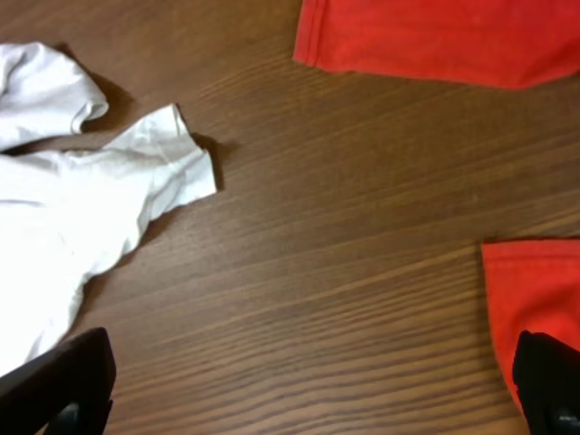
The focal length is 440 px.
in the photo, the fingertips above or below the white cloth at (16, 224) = Below
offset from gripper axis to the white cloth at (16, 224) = Left 24.4 centimeters; down 9.6 centimeters
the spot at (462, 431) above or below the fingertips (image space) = Below
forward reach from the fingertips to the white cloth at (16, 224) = 22.8 centimeters
